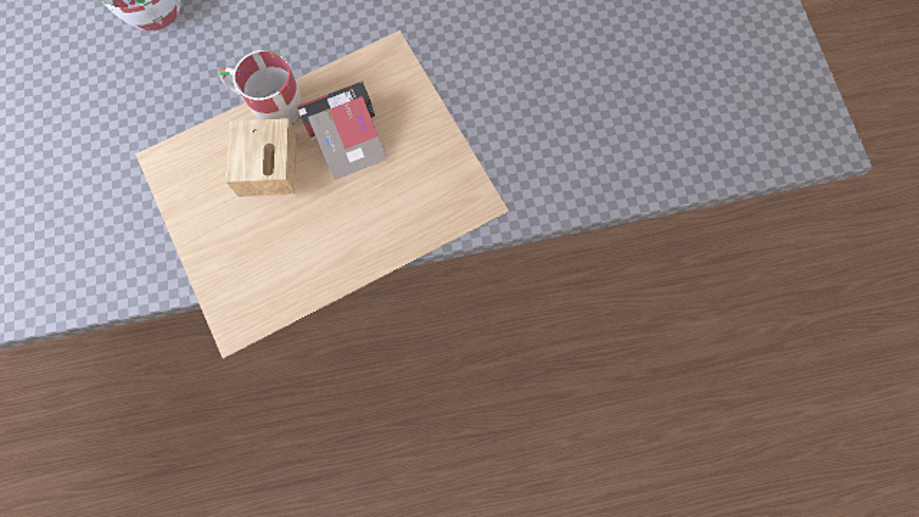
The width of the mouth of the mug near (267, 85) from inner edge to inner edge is 74 millimeters.
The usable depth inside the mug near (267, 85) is 91 millimeters.
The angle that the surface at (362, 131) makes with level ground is 33°.
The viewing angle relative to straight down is 18°.
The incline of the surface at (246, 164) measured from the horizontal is 0°.
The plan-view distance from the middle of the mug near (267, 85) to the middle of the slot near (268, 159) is 108 millimeters.
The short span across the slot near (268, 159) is 16 millimeters.
